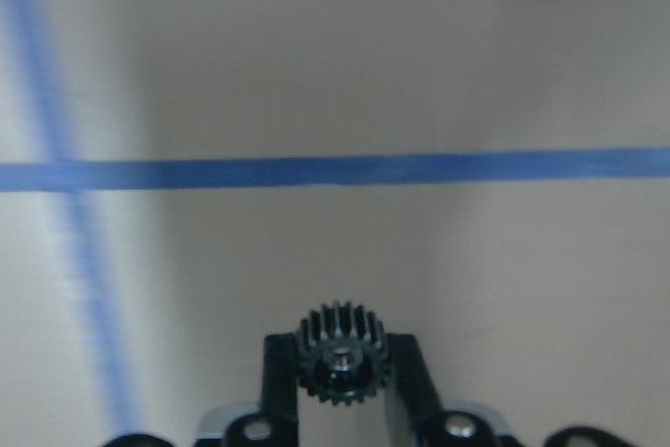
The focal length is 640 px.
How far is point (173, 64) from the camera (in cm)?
19.3
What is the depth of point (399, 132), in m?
0.20
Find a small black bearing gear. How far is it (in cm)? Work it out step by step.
Location: (343, 342)
Opposite edges: (339, 303), (346, 404)
Size in pixels = √((346 - 339)² + (404 - 303)²) = 101 px
Actual size ≈ 2.2 cm
Depth = focal length · actual size / size in pixels = 640 · 2.2 / 101 = 13.9 cm
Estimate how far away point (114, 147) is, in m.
0.20
